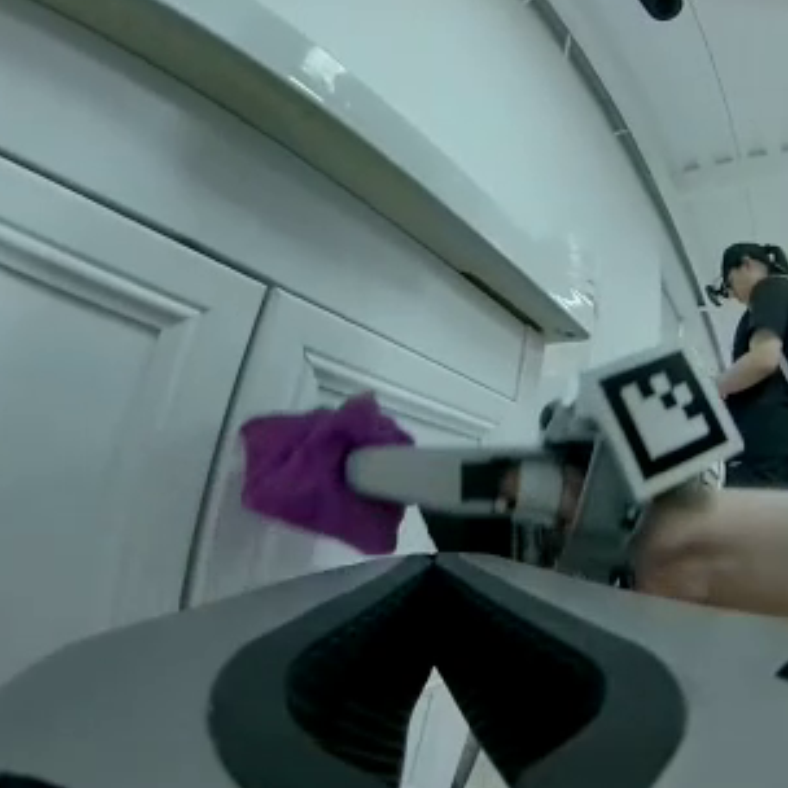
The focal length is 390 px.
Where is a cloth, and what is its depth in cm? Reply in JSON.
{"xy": [291, 452], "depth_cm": 18.5}
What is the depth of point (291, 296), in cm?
24.5
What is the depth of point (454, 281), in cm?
36.6
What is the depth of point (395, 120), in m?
0.25
